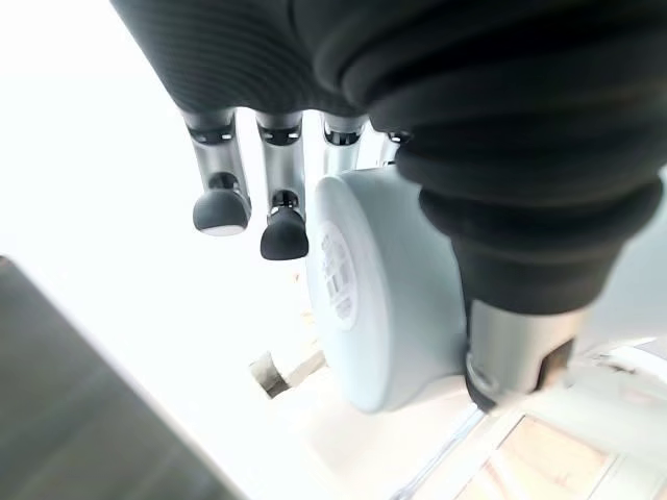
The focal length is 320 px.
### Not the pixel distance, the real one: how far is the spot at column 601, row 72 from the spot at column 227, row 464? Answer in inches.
14.1 inches or so.

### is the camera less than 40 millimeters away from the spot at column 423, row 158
nope

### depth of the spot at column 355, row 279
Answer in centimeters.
The camera is 10.9 centimeters from the spot at column 355, row 279.

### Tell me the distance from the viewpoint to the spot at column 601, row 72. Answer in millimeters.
It's 40 millimeters away.

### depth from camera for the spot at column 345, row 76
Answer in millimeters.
Maybe 60 millimeters.

